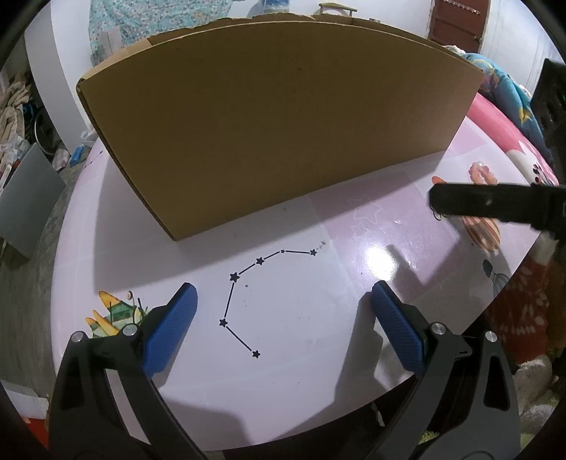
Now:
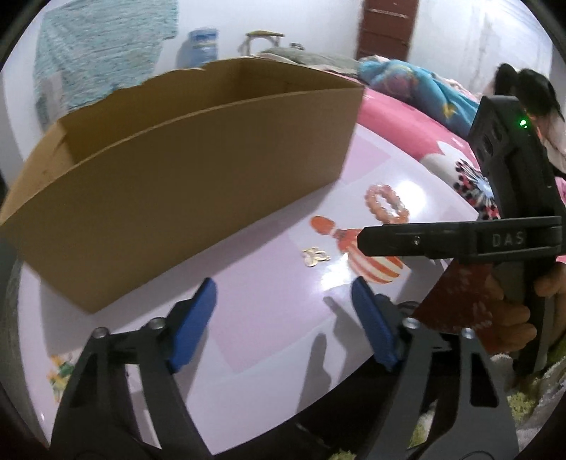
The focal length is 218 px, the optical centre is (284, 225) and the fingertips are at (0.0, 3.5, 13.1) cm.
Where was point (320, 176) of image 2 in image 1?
[435, 142]
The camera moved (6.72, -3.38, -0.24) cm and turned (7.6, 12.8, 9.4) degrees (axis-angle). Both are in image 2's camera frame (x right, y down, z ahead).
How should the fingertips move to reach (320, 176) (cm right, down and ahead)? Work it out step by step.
Same point in image 1: (435, 142)
Lens distortion: too large to triangulate
Depth by eye ~ 21.5 cm
Right of the camera = (x - centre x) * depth / focal length = (320 - 284) * 21.5 / 218 = 3.6 cm
Down from the camera = (y - centre y) * depth / focal length = (176 - 225) * 21.5 / 218 = -4.8 cm
From the fingertips = (right, down, depth) - fingertips = (3.6, -4.8, 21.5) - (0.0, 3.5, 13.1) = (3.6, -8.3, 8.4) cm
Between the fingers? no
